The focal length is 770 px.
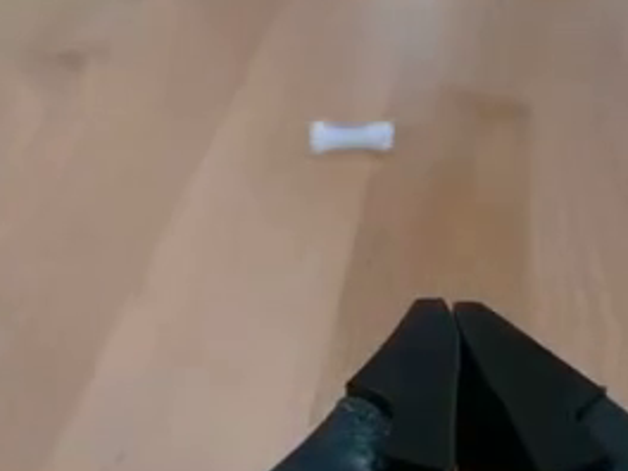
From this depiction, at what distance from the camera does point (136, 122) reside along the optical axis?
8.80 inches

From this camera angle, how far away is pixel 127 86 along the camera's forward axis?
0.235 metres

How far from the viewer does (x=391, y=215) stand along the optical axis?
209 millimetres

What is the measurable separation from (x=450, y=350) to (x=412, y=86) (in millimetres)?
181

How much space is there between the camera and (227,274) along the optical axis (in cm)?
18.8

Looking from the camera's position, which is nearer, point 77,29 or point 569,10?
point 77,29

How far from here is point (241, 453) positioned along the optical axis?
0.155 meters

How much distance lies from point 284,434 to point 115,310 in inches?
1.91

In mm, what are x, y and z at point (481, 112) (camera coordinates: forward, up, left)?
(248, 40, -55)

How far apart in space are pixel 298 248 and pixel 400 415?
12.7 centimetres

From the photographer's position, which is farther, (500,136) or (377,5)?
(377,5)

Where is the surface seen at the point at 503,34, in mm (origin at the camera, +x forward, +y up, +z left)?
(286, 76, -72)

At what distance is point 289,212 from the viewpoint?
0.673 feet

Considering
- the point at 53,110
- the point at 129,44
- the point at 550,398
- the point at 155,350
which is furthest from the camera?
the point at 129,44

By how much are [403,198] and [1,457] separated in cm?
11.8

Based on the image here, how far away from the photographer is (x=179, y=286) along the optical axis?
0.183 meters

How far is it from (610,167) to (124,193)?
0.477ft

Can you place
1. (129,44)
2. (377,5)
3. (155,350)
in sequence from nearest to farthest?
(155,350)
(129,44)
(377,5)

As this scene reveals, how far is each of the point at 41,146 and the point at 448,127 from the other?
0.392 ft

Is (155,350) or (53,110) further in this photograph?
(53,110)

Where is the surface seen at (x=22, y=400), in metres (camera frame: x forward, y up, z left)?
(0.158, -0.033, 0.058)

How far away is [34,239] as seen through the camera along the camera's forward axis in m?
0.188

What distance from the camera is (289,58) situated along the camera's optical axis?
25.7 centimetres
